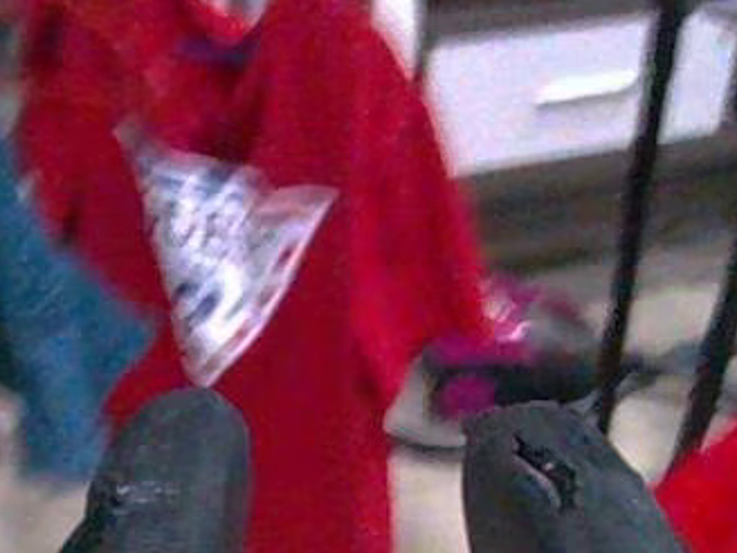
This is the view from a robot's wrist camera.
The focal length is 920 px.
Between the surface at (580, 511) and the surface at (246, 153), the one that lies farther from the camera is the surface at (246, 153).
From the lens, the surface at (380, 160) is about 640 mm away.
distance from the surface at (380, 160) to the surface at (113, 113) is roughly 214 mm
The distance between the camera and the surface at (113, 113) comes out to 694 mm.
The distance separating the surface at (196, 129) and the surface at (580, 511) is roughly 655 mm.
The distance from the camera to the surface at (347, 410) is 711 mm.
